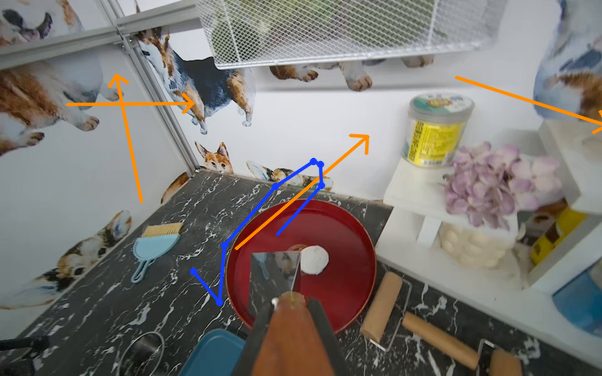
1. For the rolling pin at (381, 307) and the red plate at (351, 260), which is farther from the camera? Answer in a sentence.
The red plate lies farther out.
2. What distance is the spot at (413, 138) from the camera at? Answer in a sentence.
Its depth is about 13 inches.
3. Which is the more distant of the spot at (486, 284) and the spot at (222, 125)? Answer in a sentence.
That would be the spot at (222, 125).
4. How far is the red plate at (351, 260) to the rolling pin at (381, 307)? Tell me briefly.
Somewhere around 4 inches.
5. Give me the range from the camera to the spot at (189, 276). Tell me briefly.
Somewhere near 18 inches.
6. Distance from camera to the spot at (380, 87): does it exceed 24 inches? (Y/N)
N.
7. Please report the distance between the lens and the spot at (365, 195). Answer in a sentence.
I'd say 22 inches.
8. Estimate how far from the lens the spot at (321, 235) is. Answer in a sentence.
I'd estimate 19 inches.
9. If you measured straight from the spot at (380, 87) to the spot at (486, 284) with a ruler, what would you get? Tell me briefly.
Just about 14 inches.
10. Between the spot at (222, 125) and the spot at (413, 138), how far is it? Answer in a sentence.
That's roughly 20 inches.
